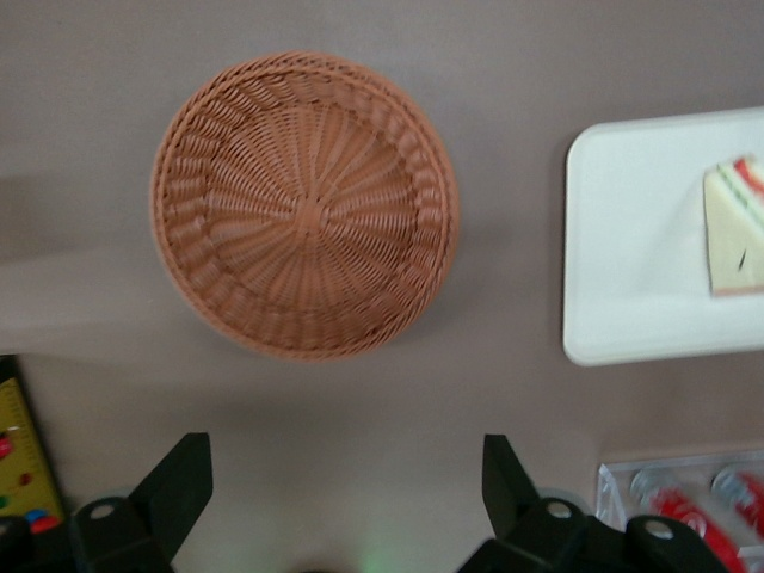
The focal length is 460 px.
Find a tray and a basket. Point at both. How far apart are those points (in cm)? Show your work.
Tray: pixel (621, 238), depth ≈ 50.5 cm
Basket: pixel (305, 204), depth ≈ 48.1 cm
Difference in the image plane ≈ 34.3 cm
Depth difference = 50.5 - 48.1 = 2.4 cm
Straight-line distance = √(difference in the image plane² + depth difference²) = √(34.3² + 2.4²) = 34.4 cm
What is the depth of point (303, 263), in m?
0.499
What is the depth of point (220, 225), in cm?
48.4
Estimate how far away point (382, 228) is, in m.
0.487
